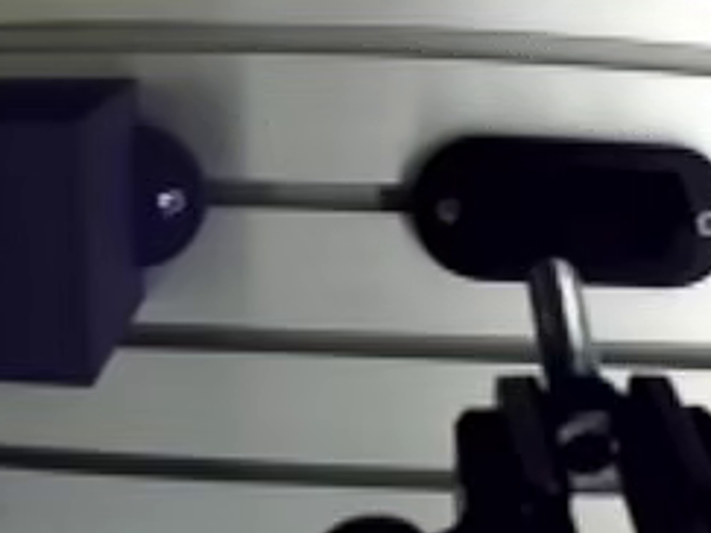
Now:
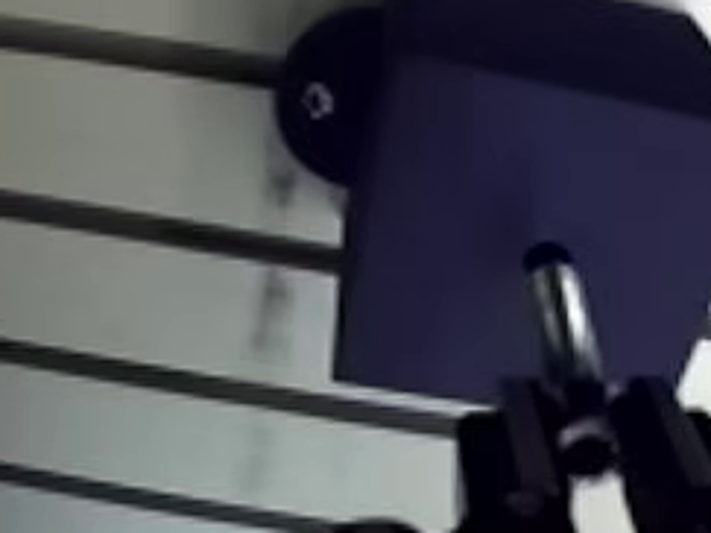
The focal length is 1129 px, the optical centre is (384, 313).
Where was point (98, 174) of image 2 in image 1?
out of view
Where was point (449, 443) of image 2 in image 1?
[79, 477]
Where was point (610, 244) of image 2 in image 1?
out of view
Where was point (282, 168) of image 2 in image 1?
out of view
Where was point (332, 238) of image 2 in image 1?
out of view
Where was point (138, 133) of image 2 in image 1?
out of view
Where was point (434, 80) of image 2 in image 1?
out of view
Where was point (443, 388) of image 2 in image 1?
out of view
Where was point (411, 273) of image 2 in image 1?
out of view
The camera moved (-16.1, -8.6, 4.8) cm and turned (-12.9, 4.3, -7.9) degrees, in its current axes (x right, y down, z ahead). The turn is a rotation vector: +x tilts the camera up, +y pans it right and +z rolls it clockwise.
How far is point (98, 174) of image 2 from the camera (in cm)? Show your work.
In image 1: out of view, so can't triangulate
Depth by eye ≈ 29.0 cm
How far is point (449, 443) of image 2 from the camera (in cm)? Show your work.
In image 1: (79, 477)
Lens distortion: too large to triangulate
Depth by eye ≈ 33.9 cm
